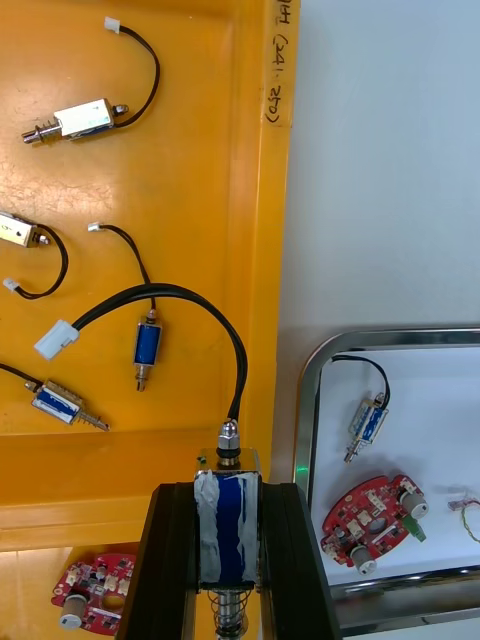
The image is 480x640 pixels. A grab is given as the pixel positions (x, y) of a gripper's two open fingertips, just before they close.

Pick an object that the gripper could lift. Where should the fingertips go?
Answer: [[117, 344], [173, 352]]

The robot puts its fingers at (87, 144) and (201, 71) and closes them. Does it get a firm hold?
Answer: No

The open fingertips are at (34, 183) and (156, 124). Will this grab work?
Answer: No

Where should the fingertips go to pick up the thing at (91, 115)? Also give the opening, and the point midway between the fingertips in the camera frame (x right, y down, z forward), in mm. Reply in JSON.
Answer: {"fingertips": [[77, 90], [98, 155]], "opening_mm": 36, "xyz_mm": [-84, -110, 229]}

